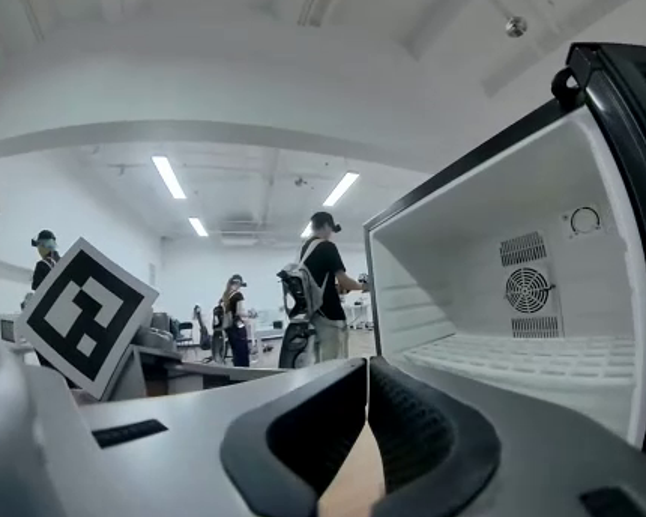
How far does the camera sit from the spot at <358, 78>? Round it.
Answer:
roughly 1.6 meters
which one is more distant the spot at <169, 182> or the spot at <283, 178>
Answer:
the spot at <283, 178>
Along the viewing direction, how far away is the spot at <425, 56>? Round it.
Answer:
roughly 1.8 meters
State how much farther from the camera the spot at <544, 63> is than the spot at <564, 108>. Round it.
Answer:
roughly 1.3 meters
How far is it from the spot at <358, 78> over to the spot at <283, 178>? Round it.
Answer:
roughly 2.3 meters
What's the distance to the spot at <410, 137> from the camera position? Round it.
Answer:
roughly 1.7 meters
